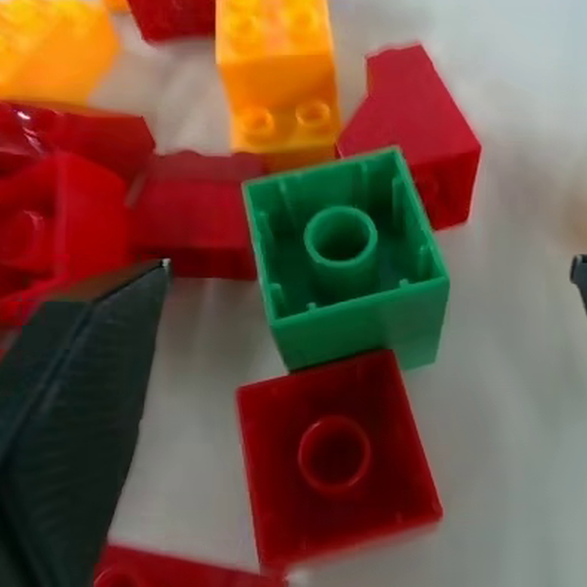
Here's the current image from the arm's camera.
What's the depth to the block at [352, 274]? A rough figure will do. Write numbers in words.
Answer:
Eleven centimetres
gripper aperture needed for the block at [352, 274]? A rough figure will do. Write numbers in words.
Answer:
Three centimetres
